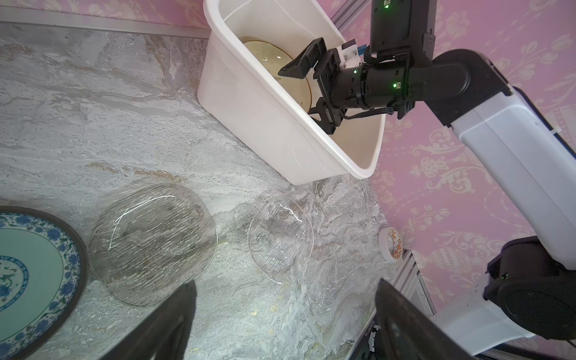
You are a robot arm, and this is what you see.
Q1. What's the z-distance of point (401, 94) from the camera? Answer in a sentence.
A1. The camera is separated from point (401, 94) by 10.2 inches.

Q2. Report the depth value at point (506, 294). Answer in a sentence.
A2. The range from the camera to point (506, 294) is 9.1 inches.

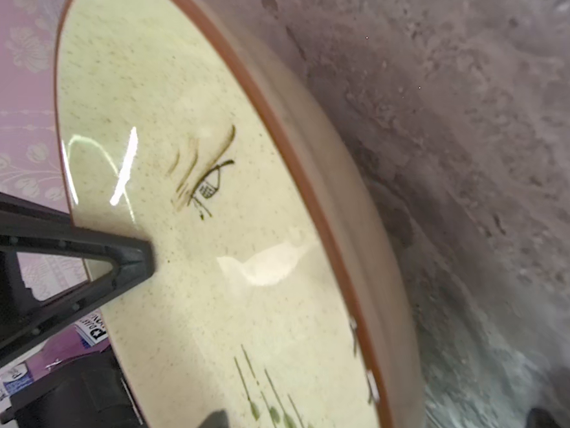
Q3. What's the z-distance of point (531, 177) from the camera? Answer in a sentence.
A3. The camera is separated from point (531, 177) by 2.8 inches.

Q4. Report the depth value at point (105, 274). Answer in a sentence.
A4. The range from the camera to point (105, 274) is 8.2 inches.

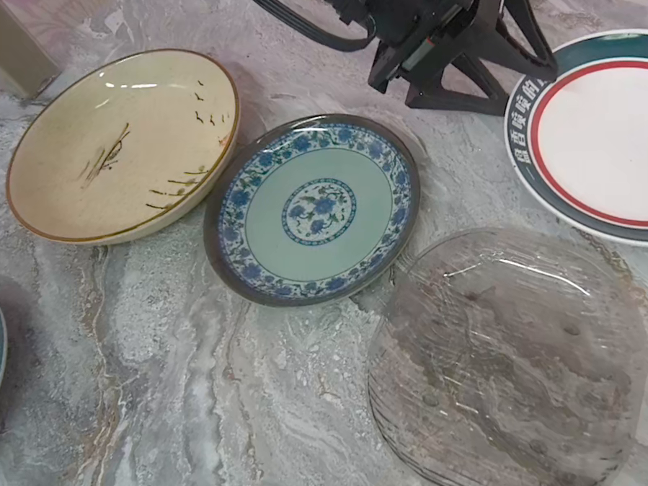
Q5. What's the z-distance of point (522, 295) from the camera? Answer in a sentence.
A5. The camera is separated from point (522, 295) by 11.0 inches.

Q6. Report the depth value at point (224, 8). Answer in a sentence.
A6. The range from the camera to point (224, 8) is 20.7 inches.

